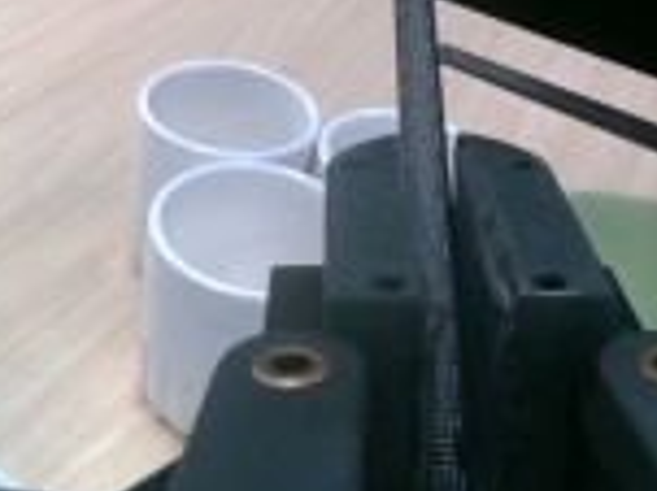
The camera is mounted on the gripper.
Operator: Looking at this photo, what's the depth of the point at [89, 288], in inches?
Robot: 13.4 in.
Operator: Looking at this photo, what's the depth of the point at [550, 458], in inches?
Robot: 3.1 in.
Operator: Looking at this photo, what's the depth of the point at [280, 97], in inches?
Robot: 13.5 in.
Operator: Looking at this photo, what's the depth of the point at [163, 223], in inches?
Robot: 11.0 in.
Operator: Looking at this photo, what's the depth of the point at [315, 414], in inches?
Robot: 2.6 in.
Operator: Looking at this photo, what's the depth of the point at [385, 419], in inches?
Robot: 3.0 in.
